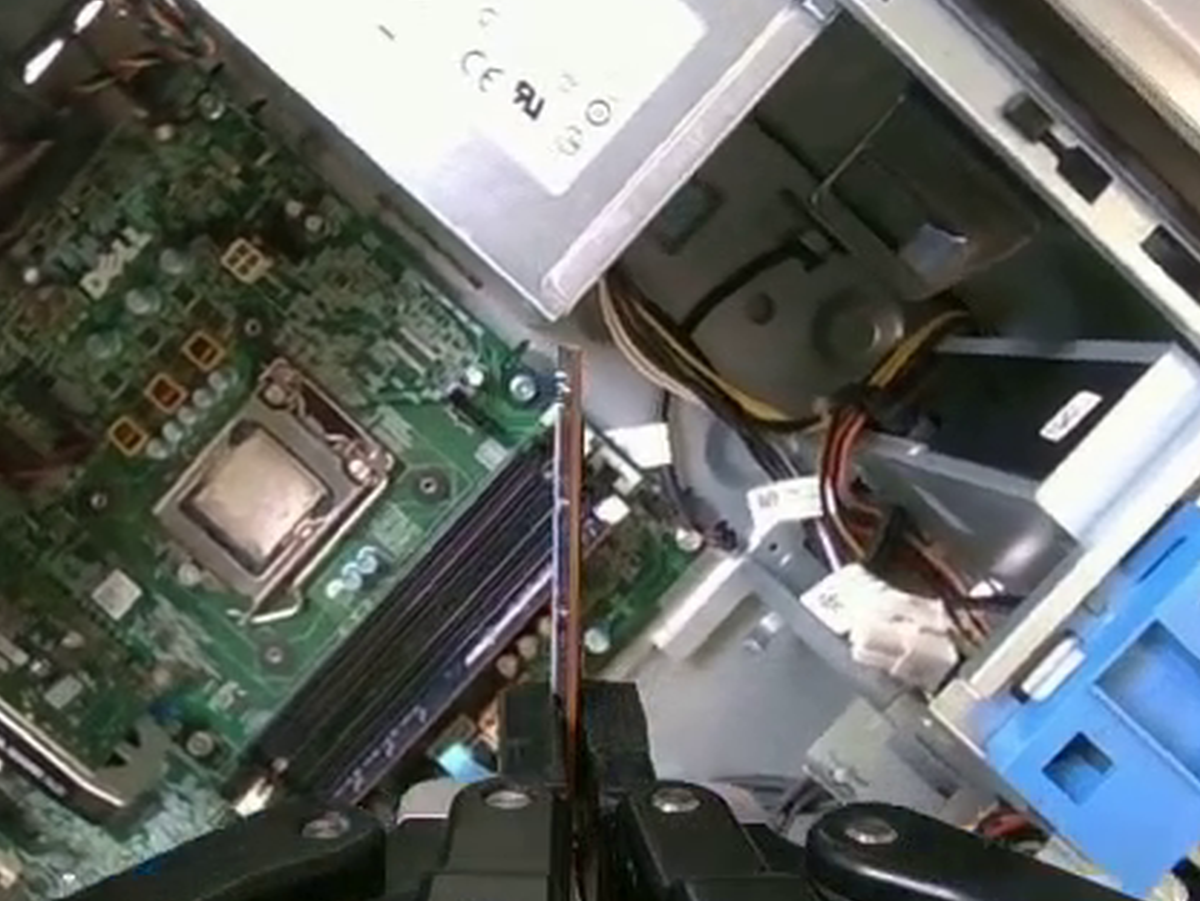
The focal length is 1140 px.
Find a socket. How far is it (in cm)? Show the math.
Position in the image: (407, 631)
Opposite edges: (389, 596), (476, 675)
Apparent size = √((476 − 389)² + (675 − 596)²) = 118 px
Actual size ≈ 3.9 cm
Distance from the camera = focal length × actual size / apparent size = 1140 × 3.9 / 118 = 37.7 cm
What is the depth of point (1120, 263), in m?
0.211
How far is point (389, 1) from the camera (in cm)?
21.4
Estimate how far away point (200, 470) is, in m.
0.361
